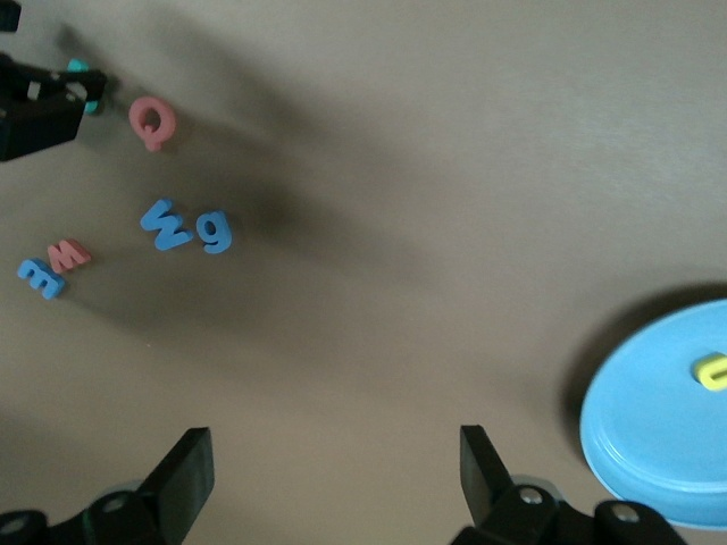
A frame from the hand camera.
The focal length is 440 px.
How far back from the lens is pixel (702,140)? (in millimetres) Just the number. 280
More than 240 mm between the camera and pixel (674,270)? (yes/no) Yes
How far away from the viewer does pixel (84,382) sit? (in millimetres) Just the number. 432
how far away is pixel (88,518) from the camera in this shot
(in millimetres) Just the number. 100
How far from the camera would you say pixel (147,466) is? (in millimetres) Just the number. 456
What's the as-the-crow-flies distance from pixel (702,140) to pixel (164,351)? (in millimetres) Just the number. 449
